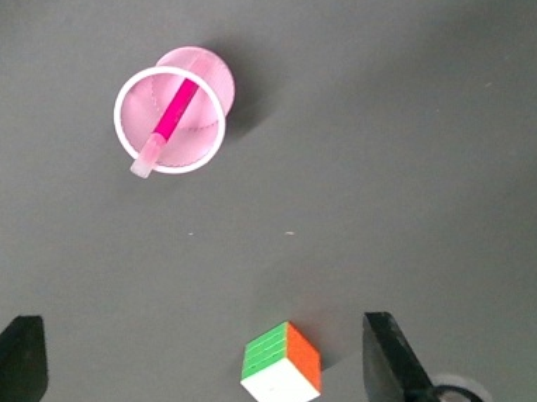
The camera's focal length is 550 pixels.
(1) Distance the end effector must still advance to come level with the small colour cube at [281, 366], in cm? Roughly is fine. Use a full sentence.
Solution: Moving straight along its axis, the tool tip reaches the level of the small colour cube at [281, 366] after 38cm.
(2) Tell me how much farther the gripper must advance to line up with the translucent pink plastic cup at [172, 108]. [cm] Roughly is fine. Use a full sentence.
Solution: In the gripper's forward direction, the gap from the tips to the translucent pink plastic cup at [172, 108] measures 30cm.
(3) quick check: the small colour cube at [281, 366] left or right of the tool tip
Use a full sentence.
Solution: Measured against the claw, the small colour cube at [281, 366] lies right.
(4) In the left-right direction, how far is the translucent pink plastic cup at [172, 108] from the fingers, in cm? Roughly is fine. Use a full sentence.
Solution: The sideways correction needed to align the end effector with the translucent pink plastic cup at [172, 108] is 5cm left.
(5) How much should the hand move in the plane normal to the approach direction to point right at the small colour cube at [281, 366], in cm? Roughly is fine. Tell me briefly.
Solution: Go 5cm right and 20cm down.
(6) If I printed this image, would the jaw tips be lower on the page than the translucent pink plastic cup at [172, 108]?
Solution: Yes.
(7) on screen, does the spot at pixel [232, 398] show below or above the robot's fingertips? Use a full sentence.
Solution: The spot at pixel [232, 398] appears below the robot's fingertips in the picture.
